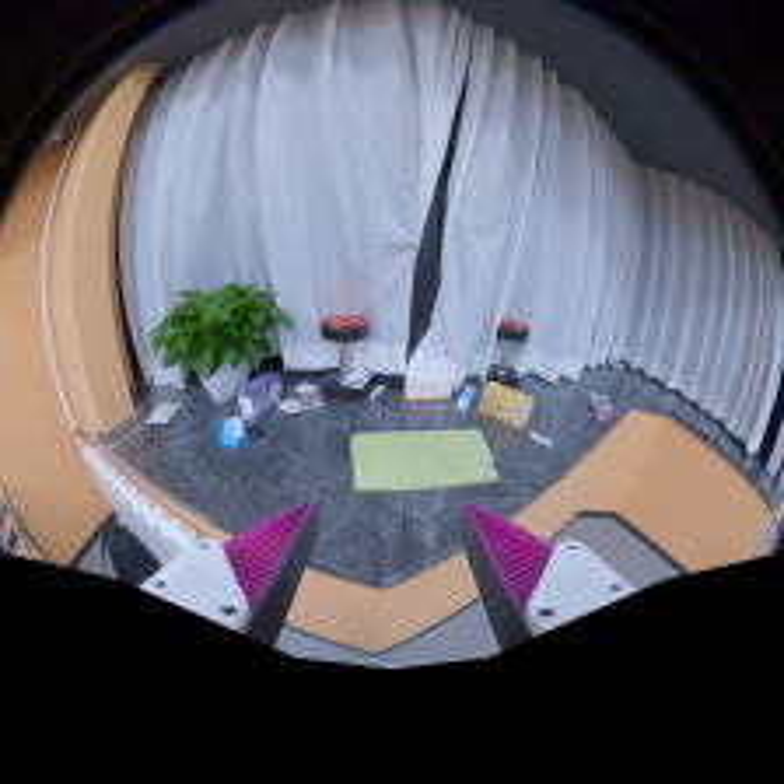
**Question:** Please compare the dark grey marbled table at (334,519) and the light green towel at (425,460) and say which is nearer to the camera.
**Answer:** the dark grey marbled table

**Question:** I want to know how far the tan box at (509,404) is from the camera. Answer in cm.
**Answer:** around 96 cm

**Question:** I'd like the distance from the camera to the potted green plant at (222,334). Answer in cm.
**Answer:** around 79 cm

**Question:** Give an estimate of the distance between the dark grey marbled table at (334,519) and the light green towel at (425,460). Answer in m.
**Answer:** around 0.28 m

